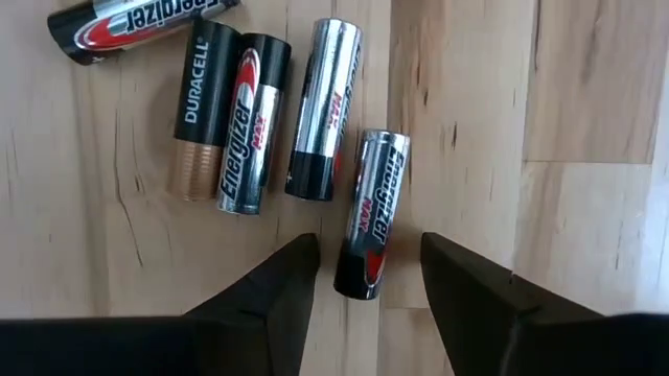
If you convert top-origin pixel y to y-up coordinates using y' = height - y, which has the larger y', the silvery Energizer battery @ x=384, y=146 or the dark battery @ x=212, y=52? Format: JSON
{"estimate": "the dark battery"}

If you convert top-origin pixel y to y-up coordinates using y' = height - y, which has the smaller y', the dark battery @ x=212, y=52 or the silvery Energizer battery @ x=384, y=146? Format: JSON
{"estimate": "the silvery Energizer battery"}

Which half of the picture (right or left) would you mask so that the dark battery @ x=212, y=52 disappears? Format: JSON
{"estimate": "left"}

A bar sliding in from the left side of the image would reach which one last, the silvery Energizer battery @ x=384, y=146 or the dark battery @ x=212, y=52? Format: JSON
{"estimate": "the silvery Energizer battery"}

